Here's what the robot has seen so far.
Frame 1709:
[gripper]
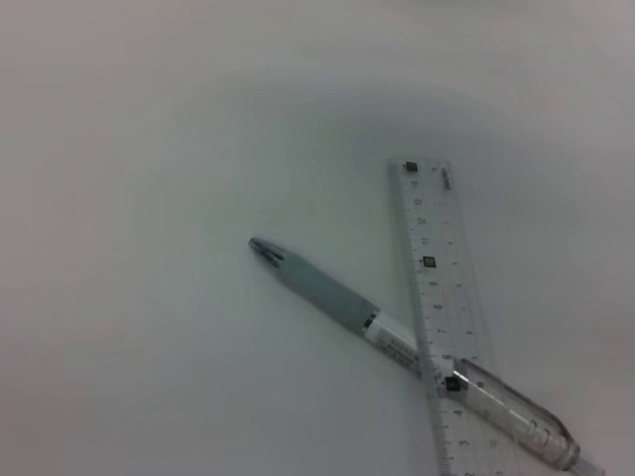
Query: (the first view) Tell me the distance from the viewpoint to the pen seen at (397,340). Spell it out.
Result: twenty-two centimetres
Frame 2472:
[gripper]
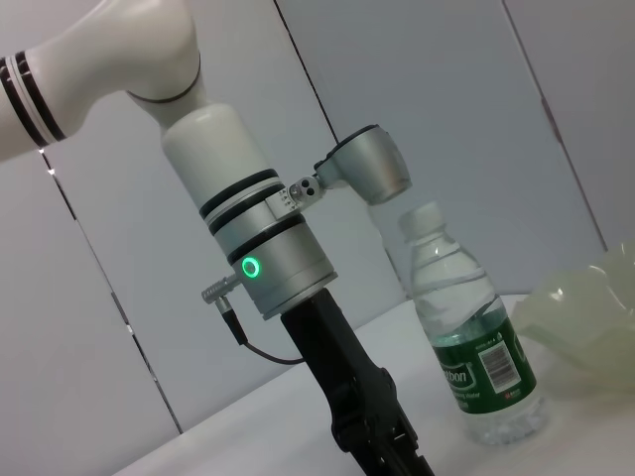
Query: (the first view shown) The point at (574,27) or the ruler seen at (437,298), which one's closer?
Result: the ruler seen at (437,298)
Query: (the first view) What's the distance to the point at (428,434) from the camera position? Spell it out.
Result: twenty-one centimetres
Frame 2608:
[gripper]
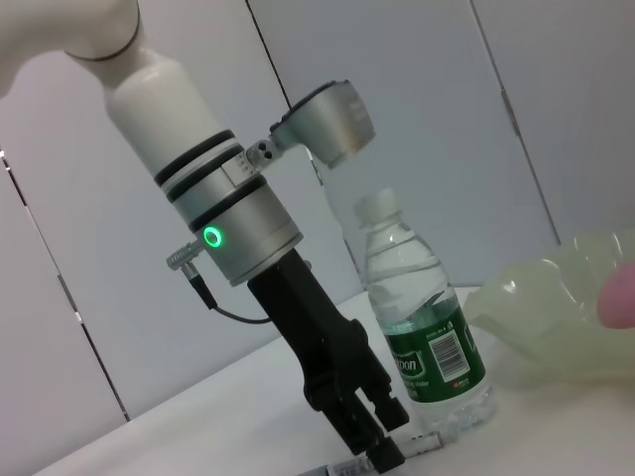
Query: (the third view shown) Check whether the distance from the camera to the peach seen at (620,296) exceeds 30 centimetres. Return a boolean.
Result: true
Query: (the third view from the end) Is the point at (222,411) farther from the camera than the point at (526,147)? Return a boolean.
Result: false
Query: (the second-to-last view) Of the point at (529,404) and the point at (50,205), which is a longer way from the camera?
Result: the point at (50,205)
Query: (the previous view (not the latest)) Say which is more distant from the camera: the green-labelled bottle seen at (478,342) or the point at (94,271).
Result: the point at (94,271)
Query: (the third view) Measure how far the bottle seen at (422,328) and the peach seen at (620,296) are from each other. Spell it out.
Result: fifteen centimetres
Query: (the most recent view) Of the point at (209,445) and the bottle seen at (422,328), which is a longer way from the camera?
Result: the point at (209,445)
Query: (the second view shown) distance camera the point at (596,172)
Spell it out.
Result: fifty-eight centimetres
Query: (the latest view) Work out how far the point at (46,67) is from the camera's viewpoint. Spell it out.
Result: seventy-nine centimetres
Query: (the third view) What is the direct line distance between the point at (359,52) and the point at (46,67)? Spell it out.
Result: forty-one centimetres
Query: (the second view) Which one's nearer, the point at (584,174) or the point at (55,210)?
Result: the point at (584,174)
